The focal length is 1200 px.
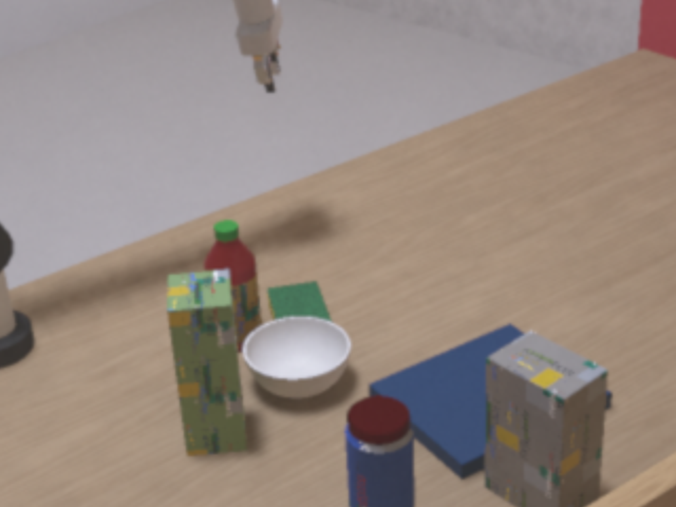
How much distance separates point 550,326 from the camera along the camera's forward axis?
1516 mm

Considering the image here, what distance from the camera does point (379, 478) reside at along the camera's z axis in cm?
113.7

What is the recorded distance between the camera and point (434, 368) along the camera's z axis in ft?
4.633

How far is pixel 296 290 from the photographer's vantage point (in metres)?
1.560

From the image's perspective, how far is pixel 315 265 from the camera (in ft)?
5.469

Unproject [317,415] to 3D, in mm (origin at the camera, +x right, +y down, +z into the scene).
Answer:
(-24, 184, 1382)

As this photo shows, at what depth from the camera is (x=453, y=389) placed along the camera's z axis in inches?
54.18

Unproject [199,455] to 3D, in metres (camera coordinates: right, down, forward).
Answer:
(-0.153, 0.223, 1.327)

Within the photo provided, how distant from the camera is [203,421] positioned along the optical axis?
4.279ft

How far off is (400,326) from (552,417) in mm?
407

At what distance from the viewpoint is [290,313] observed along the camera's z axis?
151.3 centimetres

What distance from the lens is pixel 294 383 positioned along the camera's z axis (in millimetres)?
1360

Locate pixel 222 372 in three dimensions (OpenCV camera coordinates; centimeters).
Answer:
(-12.2, 12.7, 127.5)
